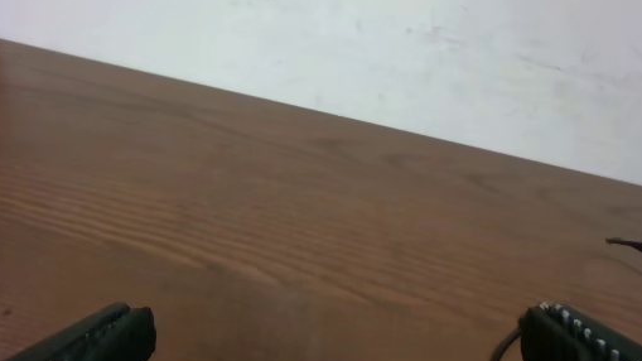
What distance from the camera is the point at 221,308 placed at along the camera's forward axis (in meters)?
0.294

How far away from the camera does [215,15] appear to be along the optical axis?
0.560 meters

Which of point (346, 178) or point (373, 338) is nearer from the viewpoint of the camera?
point (373, 338)

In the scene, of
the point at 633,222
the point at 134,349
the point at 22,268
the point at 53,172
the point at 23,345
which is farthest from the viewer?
the point at 633,222

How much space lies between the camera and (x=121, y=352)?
3.56 inches

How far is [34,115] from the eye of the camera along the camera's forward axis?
469 mm

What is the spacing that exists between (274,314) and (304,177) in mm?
190

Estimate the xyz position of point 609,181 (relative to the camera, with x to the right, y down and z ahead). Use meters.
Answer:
(0.436, 0.001, 0.593)

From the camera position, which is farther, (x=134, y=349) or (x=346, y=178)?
(x=346, y=178)

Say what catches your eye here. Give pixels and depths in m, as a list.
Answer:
- pale wall (440, 30): 0.530 m

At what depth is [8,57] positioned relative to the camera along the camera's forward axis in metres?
0.585

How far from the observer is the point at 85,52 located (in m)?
0.613

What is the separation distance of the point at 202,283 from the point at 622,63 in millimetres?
577

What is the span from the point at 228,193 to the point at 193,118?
0.553ft

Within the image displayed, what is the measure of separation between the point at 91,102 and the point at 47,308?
0.319 m

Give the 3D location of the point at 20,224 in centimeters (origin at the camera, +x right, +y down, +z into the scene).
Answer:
(-23.5, 3.4, 33.0)

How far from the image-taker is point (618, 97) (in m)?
0.539

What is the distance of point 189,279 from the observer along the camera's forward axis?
1.021 ft
